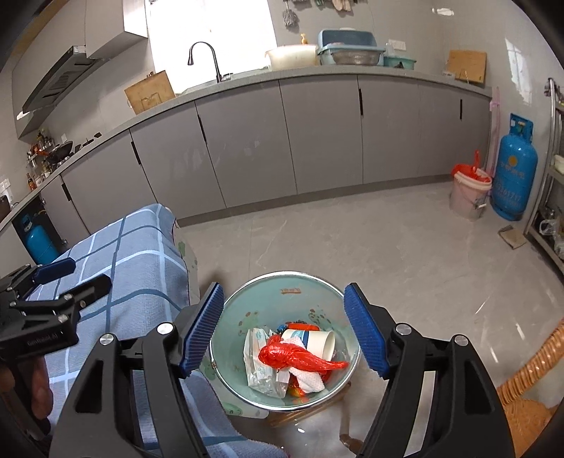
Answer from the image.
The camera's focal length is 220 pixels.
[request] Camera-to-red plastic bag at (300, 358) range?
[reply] 28.5cm
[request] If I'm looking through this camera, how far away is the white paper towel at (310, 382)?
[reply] 28.9cm
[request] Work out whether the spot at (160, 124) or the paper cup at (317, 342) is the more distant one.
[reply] the spot at (160, 124)
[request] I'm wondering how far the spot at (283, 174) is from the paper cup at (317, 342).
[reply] 98.3cm
